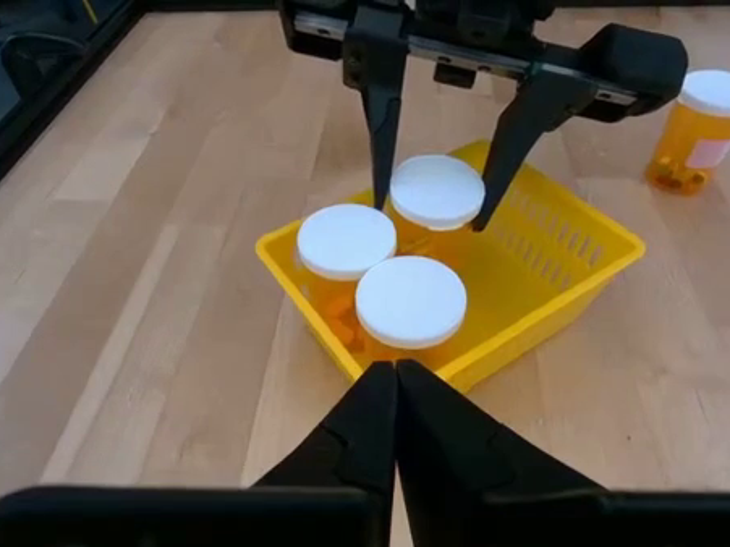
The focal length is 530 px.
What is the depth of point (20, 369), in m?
0.273
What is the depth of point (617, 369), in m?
0.260
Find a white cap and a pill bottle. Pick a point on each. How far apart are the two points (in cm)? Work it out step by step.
White cap: at (411, 296), depth: about 20.5 cm
Pill bottle: at (721, 96), depth: about 30.6 cm
Offset in the image plane: about 22.9 cm
Depth offset = 30.6 - 20.5 = 10.1 cm
Total distance = sqrt(offset in the image plane^2 + depth offset^2) = sqrt(22.9^2 + 10.1^2) = 25.0 cm
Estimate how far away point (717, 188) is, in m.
0.351
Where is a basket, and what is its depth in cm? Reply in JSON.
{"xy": [552, 250], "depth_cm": 28.2}
